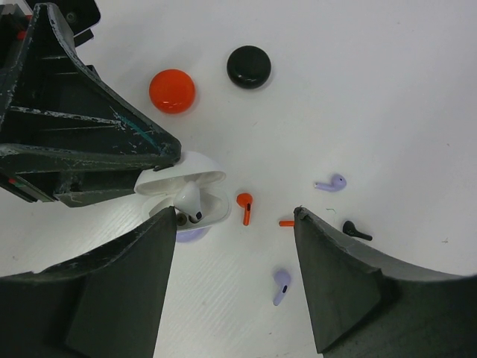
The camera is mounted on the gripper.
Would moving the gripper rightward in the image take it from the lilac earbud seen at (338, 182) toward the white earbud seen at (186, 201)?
no
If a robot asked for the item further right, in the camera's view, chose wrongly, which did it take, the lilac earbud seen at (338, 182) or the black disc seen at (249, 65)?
the black disc
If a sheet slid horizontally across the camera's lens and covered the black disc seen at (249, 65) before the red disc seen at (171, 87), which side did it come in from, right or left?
right
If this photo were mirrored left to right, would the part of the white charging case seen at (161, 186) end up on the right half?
yes
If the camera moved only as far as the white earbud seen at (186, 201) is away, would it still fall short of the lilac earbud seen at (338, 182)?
yes
